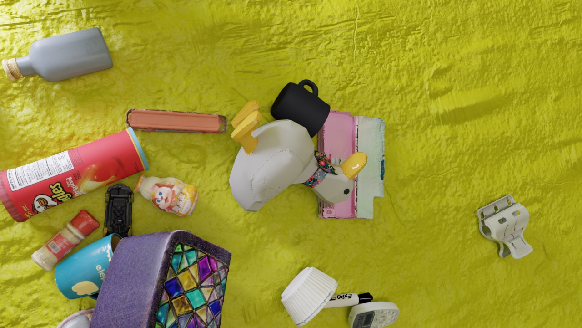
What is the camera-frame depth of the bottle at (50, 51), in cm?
71.2
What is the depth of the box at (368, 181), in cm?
90.1
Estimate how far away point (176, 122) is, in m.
0.75
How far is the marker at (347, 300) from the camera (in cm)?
87.9
